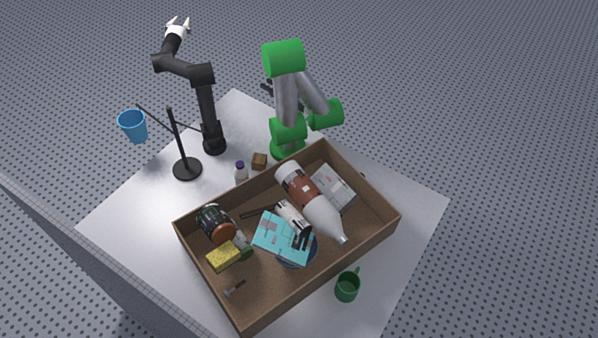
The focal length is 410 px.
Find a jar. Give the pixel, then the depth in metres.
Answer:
(216, 224), 1.201 metres

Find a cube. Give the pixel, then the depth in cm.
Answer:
[259,162], 148.1 cm

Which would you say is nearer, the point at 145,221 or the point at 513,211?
the point at 145,221

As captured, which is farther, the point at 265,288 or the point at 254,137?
the point at 254,137

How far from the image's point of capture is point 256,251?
1.325 metres

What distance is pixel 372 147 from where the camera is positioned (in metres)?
2.543

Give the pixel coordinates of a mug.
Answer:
[347, 285]

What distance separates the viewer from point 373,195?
1365 millimetres

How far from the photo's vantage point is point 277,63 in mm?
1238

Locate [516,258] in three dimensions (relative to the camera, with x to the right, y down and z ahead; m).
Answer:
(1.141, 0.470, 2.128)

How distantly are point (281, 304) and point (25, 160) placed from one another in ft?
6.730

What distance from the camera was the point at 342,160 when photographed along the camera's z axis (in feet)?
4.693

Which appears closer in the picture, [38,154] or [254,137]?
[254,137]

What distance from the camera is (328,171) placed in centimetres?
140.7

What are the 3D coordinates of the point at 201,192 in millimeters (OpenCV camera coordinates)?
(-347, 82, 1455)

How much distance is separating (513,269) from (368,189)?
1.214 m

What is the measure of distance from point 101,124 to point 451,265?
7.334 ft

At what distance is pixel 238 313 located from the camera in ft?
3.959

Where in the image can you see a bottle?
(240,172)

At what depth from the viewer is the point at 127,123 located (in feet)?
4.753

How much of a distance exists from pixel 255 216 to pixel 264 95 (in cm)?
154.0
